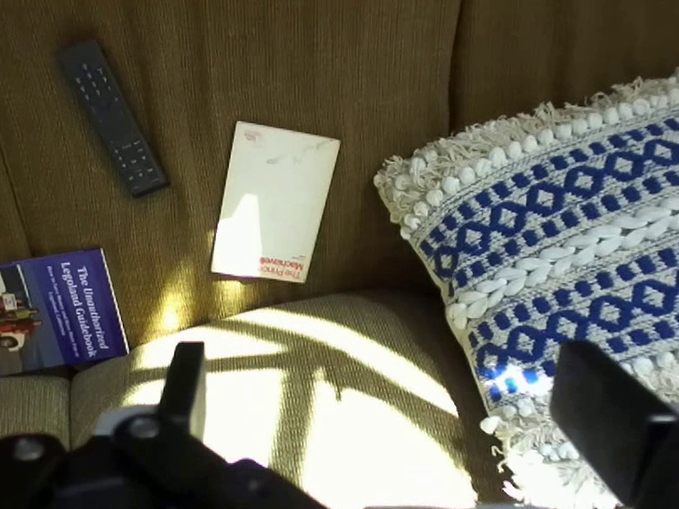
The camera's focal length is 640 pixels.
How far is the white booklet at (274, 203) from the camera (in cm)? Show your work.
True span: about 18.6 cm
Edge pixels: (261, 276), (288, 130)
Span in pixels = sqrt((288 - 261)^2 + (276 - 130)^2) = 148 px
Depth = focal length * true span / span in pixels = 640 * 18.6 / 148 = 80.4 cm
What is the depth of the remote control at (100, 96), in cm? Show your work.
True span: about 17.3 cm
Edge pixels: (74, 45), (149, 191)
Span in pixels = sqrt((149 - 74)^2 + (191 - 45)^2) = 164 px
Depth = focal length * true span / span in pixels = 640 * 17.3 / 164 = 67.5 cm
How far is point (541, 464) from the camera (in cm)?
60.3
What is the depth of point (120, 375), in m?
0.819
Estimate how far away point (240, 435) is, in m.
0.700
